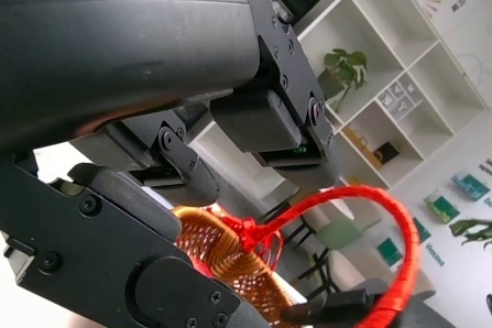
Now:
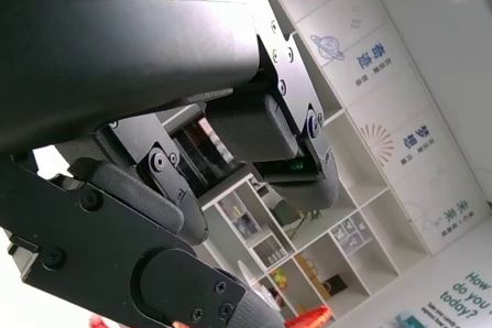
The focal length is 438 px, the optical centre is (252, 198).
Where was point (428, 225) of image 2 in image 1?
[485, 76]
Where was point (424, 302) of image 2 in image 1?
[481, 159]
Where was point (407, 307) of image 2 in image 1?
[464, 166]
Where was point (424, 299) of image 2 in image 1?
[481, 156]
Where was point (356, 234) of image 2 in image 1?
[405, 98]
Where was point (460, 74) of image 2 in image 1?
out of view
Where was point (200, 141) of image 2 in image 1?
hidden
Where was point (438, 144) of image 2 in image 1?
out of view
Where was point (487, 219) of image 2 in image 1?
out of view
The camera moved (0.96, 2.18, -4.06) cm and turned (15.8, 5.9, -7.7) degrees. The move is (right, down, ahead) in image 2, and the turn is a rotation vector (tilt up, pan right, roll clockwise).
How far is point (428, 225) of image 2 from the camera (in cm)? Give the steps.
Same point in image 1: (485, 76)
Lens distortion: small
Without the rotation = (485, 76) rotated by (-15.8, -5.9, 7.7) degrees = (430, 229)
Shift in y = 229 − 225 = 4 px, too small to triangulate
Depth ≈ 368.7 cm
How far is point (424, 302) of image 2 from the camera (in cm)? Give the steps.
Same point in image 1: (481, 159)
Lens distortion: small
Without the rotation = (481, 159) rotated by (-15.8, -5.9, 7.7) degrees = (426, 307)
Shift in y = 307 − 302 = 5 px, too small to triangulate
Depth ≈ 335.2 cm
